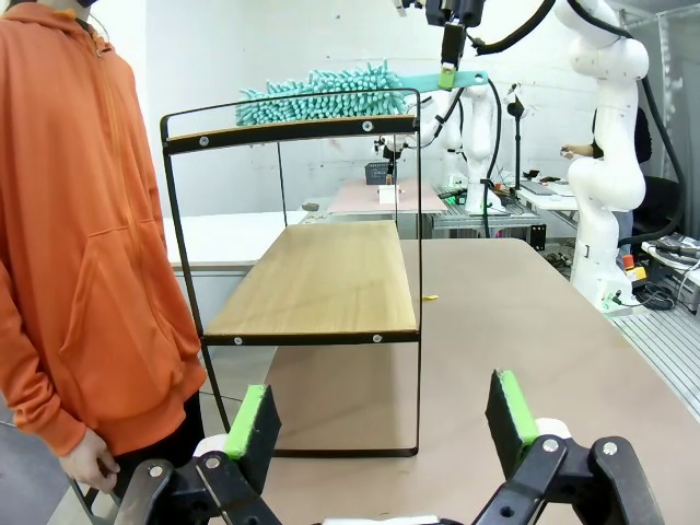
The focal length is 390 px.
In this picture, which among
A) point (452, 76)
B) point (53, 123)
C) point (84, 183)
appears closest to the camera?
point (53, 123)

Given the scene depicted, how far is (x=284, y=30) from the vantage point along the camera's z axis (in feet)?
9.988

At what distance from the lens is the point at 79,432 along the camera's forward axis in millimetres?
377

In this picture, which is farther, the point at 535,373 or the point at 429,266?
the point at 429,266

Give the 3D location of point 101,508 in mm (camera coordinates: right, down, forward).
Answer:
(-930, 816, 1047)

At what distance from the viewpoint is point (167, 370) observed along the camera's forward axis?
0.524 metres

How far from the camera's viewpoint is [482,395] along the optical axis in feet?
1.587

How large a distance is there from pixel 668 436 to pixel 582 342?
0.240 meters

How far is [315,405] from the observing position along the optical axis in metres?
0.495

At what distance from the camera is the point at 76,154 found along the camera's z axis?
1.198 feet

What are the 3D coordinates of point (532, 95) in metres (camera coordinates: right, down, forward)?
(1.636, -1.758, 3.191)

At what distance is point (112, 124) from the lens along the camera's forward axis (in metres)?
0.437

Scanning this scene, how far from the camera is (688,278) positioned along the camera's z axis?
89.2 cm

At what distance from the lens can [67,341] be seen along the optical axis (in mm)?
377

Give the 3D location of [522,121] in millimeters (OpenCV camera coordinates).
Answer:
(1541, -1508, 3291)

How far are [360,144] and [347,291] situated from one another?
329.9 cm

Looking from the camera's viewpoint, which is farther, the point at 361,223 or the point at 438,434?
the point at 361,223

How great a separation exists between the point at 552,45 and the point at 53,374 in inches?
164.22

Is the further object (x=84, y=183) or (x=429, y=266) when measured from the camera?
(x=429, y=266)

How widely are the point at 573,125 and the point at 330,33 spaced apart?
246.2cm

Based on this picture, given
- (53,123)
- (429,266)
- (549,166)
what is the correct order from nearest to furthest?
1. (53,123)
2. (429,266)
3. (549,166)

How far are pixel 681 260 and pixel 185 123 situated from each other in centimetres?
247.4

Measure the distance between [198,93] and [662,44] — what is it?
385.6 centimetres
